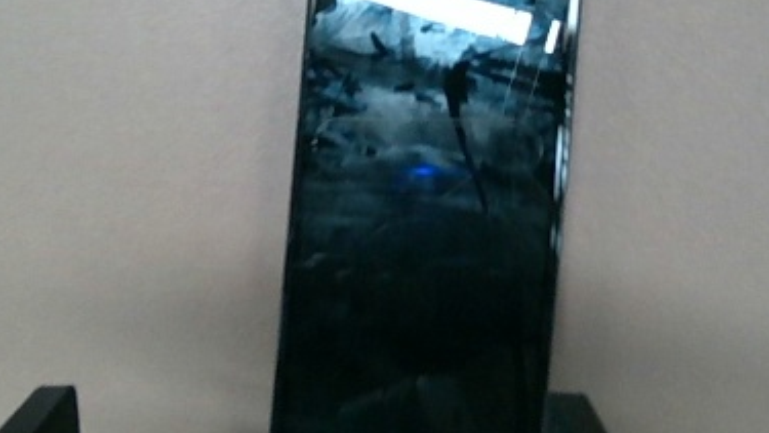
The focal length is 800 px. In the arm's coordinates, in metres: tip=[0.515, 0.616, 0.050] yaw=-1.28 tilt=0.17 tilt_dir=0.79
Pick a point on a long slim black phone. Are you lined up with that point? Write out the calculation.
Long slim black phone: at (441, 7)
Going straight down, the gripper lands at: (339, 364)
Error right in the image ≈ 0.026 m
Error up in the image ≈ 0.088 m
Image right, in the arm's axes = (cos(yaw), sin(yaw)) = (cos(-1.28), sin(-1.28)) = (0.287, -0.958)
Image up, in the arm's axes = (-sin(yaw), cos(yaw)) = (0.958, 0.287)
Move = error right · image right + error up · image up = 0.026 · (0.287, -0.958) + 0.088 · (0.958, 0.287) = (0.092, 0.000) m
Target = tip + move = (0.515, 0.616) + (0.092, 0.000) = (0.607, 0.616) m
Length of the move = √(0.092² + 0.000²) = 0.092 m
Lined up (within 0.02 m)? 0.092 ≥ 0.02, so no
